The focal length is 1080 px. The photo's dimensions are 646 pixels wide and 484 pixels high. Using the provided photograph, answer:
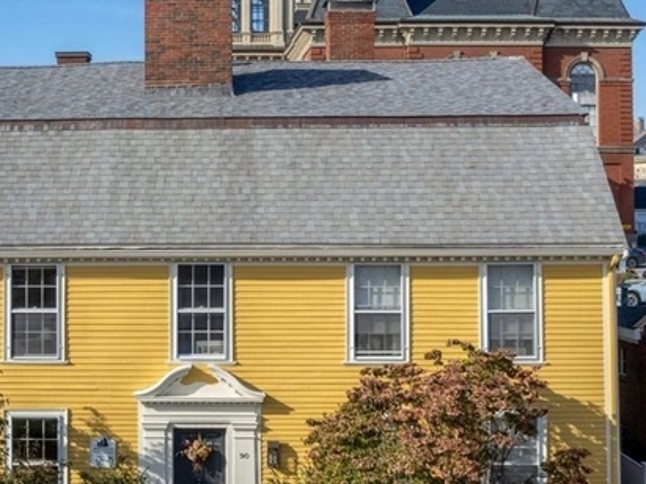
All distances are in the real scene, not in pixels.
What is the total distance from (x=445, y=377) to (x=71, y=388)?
5960 millimetres

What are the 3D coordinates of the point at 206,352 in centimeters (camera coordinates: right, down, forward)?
(-183, 174, 1686)

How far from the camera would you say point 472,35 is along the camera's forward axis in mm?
56167

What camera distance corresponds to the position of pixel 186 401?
16.5 meters

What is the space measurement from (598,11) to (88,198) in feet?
148

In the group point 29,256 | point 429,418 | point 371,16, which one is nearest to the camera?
point 429,418

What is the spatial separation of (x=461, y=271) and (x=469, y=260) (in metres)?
0.21

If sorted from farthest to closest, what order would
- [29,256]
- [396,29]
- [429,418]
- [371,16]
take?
[396,29] → [371,16] → [29,256] → [429,418]

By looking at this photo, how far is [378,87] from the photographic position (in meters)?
20.6

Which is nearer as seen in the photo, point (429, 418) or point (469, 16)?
point (429, 418)

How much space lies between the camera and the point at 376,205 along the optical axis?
17578 mm

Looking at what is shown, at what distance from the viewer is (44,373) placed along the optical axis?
1660cm

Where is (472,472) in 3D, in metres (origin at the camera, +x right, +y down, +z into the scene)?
(1.88, 2.92, 13.75)

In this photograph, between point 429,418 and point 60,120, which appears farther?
point 60,120

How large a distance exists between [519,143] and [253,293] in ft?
17.1

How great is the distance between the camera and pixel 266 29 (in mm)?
79158

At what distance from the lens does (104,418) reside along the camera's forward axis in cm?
1660

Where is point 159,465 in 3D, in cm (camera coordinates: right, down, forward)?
(-255, 350, 1654)

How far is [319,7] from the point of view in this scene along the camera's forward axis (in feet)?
190

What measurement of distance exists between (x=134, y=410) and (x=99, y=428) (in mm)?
611

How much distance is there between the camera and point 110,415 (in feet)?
54.5

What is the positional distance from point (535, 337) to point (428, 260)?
2036mm
